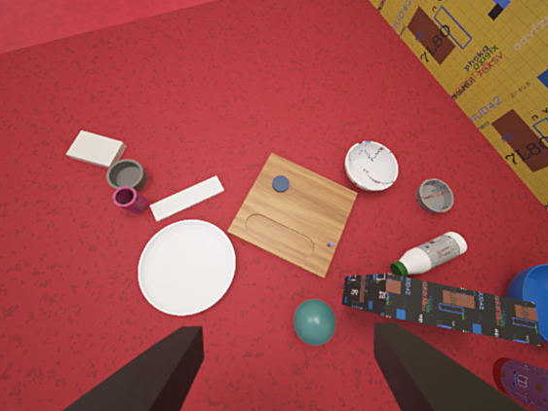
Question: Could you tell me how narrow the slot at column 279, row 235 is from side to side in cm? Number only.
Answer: 4.2

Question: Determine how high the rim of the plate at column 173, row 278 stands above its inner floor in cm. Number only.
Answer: 1.0

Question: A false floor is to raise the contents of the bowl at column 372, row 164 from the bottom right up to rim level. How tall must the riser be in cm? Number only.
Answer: 3.2

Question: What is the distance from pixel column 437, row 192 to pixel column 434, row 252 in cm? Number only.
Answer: 15.3

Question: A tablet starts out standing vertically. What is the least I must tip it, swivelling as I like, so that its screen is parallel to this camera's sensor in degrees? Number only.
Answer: 72

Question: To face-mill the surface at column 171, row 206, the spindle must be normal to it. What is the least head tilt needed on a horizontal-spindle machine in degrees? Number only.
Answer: 89

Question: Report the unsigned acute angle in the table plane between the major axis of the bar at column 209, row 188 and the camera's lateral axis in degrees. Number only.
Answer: 29

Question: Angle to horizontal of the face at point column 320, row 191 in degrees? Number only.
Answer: 0

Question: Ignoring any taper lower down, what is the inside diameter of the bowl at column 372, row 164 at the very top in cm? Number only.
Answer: 10.2

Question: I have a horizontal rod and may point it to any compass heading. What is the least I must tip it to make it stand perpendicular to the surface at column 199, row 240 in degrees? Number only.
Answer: 90

